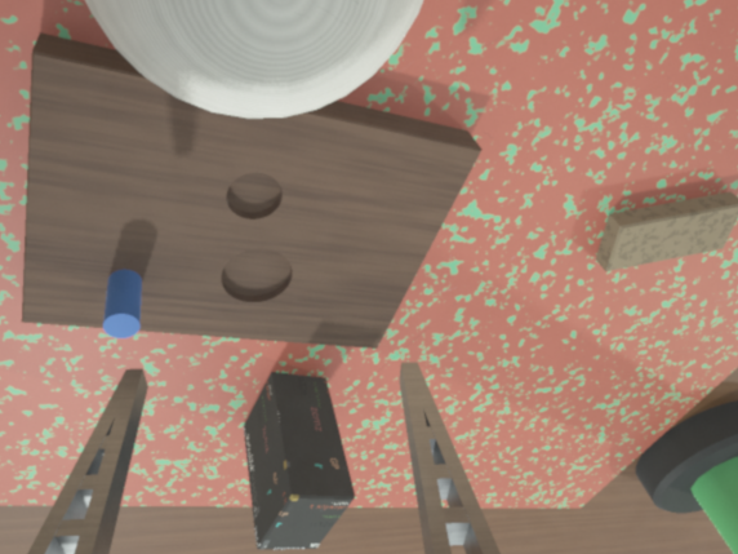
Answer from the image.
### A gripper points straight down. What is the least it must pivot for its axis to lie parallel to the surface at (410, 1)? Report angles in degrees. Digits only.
41

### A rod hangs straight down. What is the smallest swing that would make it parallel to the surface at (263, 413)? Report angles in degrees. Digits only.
0

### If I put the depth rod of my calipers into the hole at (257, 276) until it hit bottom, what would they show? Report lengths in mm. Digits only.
3

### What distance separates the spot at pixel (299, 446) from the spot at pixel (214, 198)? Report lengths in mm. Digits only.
101

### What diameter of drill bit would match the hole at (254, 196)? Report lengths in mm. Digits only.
16

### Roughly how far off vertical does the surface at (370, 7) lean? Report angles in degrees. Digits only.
66

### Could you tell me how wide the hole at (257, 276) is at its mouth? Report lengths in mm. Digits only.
23

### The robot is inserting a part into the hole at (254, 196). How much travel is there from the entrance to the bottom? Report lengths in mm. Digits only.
4

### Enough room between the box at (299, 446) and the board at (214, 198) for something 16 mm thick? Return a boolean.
True

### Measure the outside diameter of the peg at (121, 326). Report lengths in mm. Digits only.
10

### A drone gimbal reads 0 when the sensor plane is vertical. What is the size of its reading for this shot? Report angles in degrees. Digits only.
45

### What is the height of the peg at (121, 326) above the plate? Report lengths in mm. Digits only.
19

